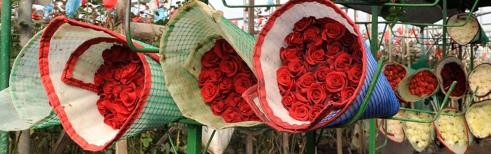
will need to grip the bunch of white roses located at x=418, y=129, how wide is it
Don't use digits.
twenty-six centimetres
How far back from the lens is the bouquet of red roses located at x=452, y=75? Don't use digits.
three hundred six centimetres
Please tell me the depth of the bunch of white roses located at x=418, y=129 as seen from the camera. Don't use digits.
three hundred nineteen centimetres
